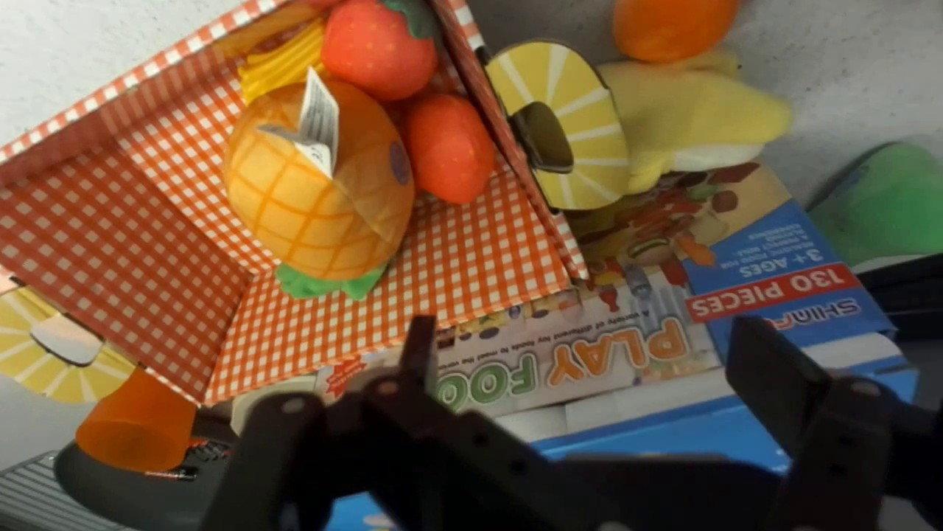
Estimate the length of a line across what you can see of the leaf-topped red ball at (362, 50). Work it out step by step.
Real size ≈ 5.2 cm
Endpoints: (322, 50), (435, 50)
Size in pixels = 435 − 322 = 113 px
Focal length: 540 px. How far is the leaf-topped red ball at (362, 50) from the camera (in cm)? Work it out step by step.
Depth = focal length × real size ÷ size in pixels = 540 × 5.2 ÷ 113 = 24.8 cm
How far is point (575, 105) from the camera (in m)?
0.200
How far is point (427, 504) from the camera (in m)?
0.099
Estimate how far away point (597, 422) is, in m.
0.231
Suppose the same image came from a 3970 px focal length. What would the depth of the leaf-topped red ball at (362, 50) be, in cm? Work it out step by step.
Depth = focal length × real size ÷ size in pixels = 3970 × 5.2 ÷ 113 = 182.7 cm
